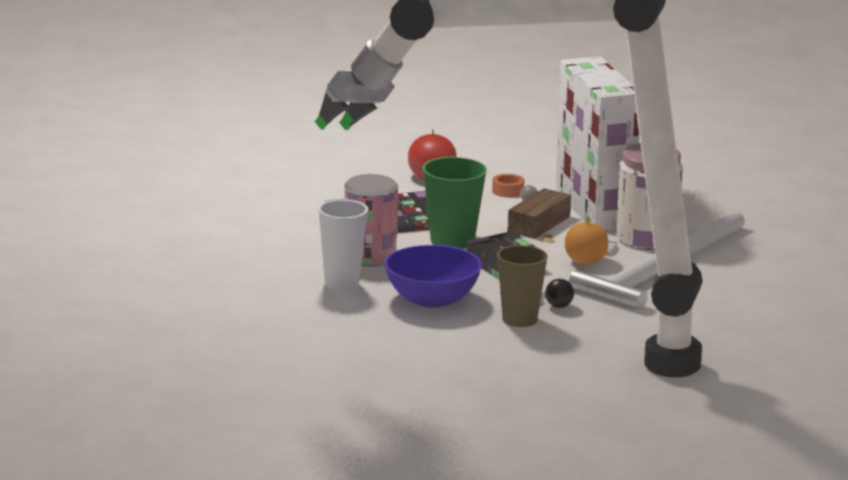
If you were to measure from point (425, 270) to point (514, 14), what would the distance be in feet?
1.644

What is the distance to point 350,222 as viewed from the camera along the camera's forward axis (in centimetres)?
487.5

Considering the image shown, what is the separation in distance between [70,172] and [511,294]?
2.651 feet

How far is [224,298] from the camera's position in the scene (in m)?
4.887

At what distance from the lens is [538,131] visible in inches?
216.02

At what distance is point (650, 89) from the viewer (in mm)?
4564

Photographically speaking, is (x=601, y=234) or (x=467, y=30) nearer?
(x=601, y=234)

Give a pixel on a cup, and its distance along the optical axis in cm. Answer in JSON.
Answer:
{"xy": [453, 199], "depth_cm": 502.1}

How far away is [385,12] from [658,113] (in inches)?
57.16

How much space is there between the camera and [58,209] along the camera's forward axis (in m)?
5.159

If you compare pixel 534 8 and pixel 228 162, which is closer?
pixel 534 8

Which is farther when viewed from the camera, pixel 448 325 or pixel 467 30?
pixel 467 30

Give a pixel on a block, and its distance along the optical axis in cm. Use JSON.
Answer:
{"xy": [539, 213], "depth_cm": 509.6}

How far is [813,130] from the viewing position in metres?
5.519

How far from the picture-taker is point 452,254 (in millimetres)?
4936

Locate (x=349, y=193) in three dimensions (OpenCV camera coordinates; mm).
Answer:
(-101, -63, 4968)

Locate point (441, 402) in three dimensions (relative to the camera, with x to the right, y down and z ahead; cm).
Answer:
(2.2, 20.4, 460.5)

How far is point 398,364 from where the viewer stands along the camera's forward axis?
470.7 cm

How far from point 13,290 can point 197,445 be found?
20.94 inches
